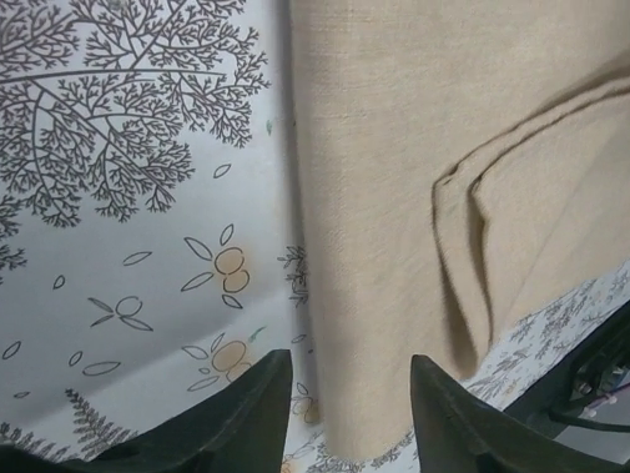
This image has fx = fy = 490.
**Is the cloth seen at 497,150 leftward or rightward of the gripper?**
Right.

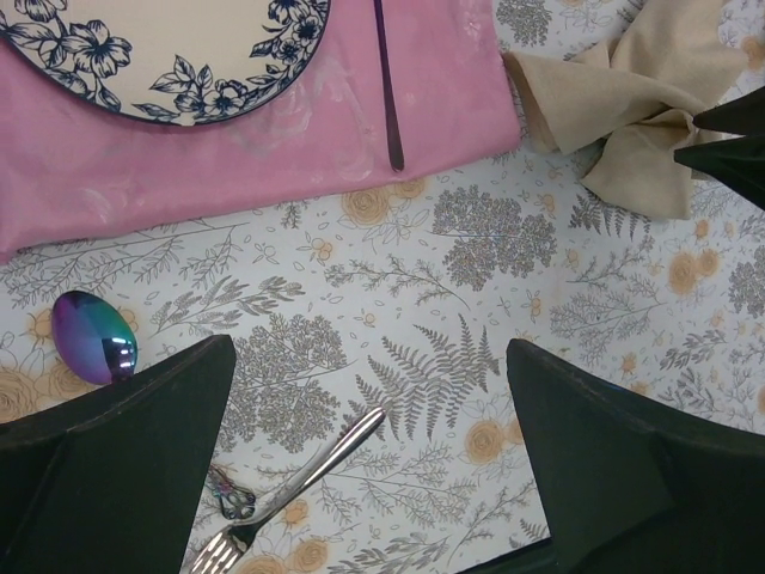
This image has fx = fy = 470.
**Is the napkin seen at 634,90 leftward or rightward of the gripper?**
Right.

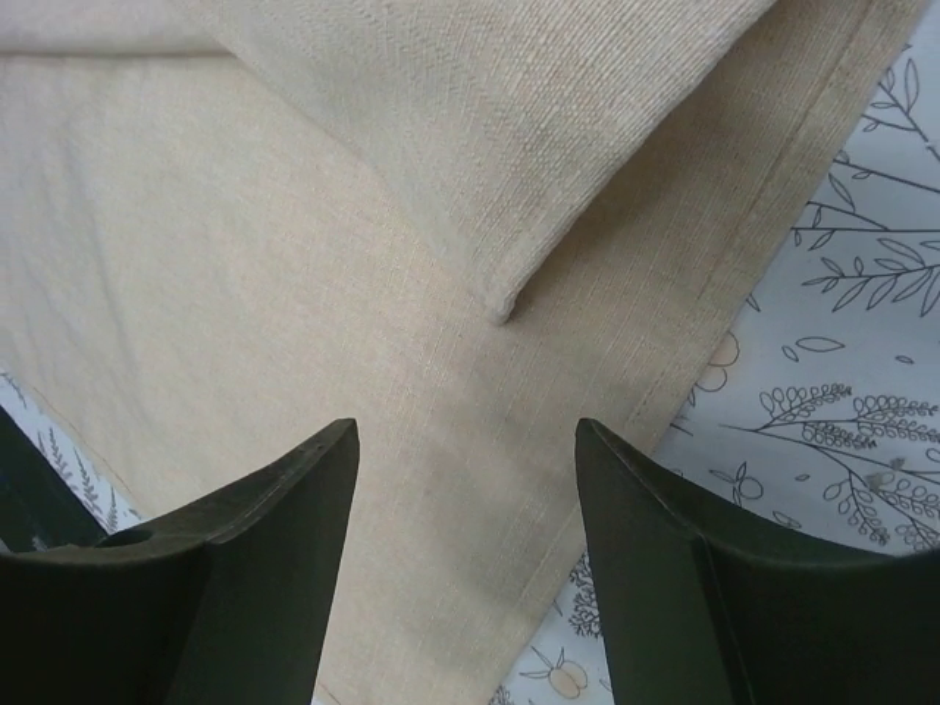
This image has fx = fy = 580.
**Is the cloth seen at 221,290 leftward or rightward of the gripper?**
Left.

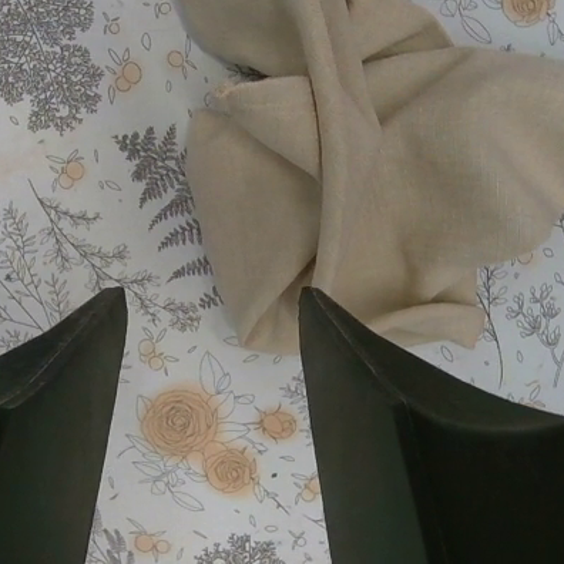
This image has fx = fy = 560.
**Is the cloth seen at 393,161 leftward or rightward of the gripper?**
Right.

